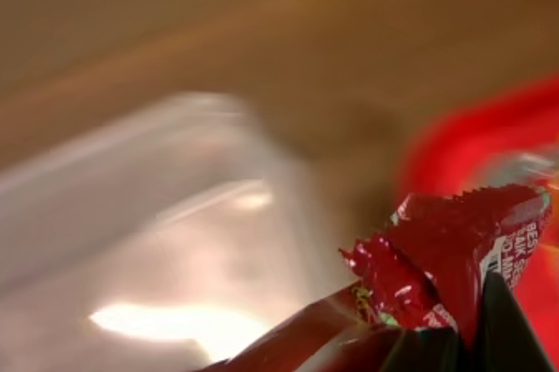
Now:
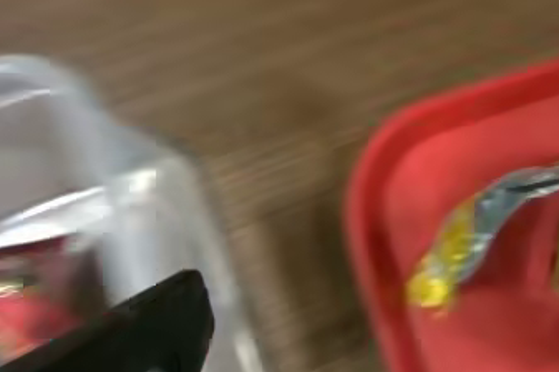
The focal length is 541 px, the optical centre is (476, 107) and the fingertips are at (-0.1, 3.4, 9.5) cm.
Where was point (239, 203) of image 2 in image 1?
[332, 192]
